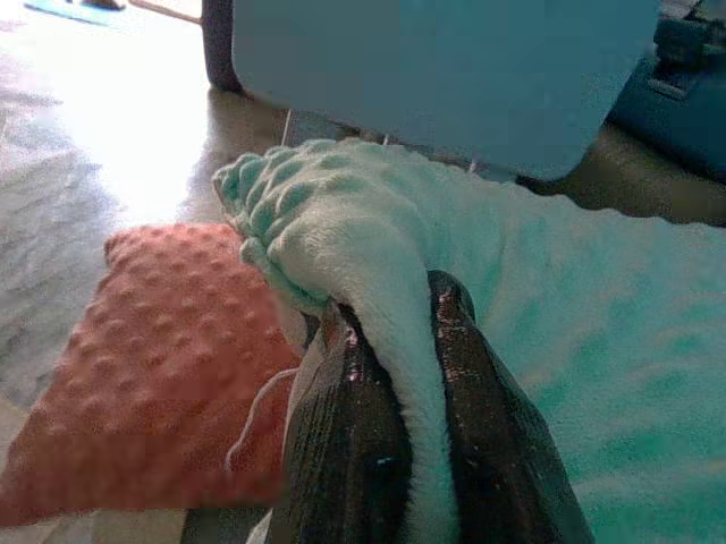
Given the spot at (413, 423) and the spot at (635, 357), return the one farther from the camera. The spot at (635, 357)
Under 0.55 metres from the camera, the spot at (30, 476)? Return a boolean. True
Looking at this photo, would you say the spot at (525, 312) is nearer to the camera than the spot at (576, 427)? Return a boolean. False
